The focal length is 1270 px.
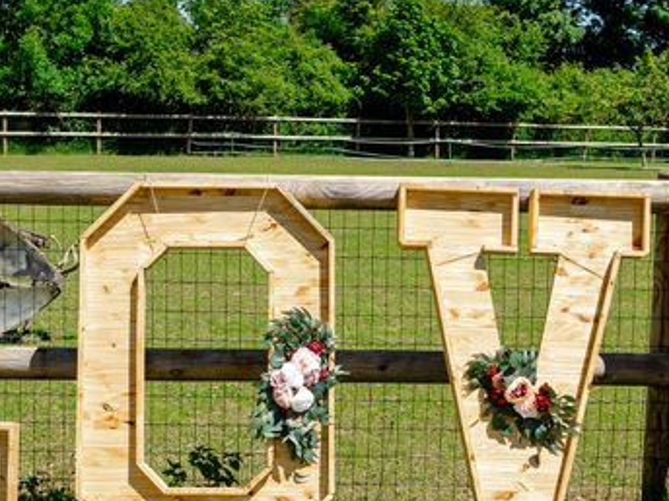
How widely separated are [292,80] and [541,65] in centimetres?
1327

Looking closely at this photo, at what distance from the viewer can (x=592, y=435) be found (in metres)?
7.78

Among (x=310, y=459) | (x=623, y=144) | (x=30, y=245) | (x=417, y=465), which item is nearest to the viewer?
(x=310, y=459)

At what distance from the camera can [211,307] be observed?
10.5 metres

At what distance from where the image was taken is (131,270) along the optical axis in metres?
5.58

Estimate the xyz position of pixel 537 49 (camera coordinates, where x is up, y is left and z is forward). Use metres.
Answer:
(7.37, -7.45, 46.87)

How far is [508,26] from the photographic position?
50456mm

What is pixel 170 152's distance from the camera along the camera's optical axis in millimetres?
38498

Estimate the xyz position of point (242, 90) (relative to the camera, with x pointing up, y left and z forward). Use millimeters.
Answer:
(4951, 2853, 39497)

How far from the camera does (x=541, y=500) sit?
5.47 m

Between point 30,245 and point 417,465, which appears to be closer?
point 417,465

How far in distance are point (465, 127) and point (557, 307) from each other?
37.2 m

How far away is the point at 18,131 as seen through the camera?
3950 cm

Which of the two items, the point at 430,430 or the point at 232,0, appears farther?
the point at 232,0

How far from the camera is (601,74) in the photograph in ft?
146

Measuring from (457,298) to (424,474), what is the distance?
5.12 feet

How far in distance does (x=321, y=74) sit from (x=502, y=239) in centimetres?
3707

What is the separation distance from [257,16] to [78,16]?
5977 mm

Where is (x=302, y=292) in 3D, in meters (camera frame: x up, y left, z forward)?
(-0.18, 0.14, 5.60)

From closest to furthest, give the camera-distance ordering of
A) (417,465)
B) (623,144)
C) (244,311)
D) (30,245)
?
(417,465), (30,245), (244,311), (623,144)

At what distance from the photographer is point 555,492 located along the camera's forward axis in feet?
18.0

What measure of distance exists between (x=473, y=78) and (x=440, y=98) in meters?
1.24

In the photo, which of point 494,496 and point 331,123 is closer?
point 494,496
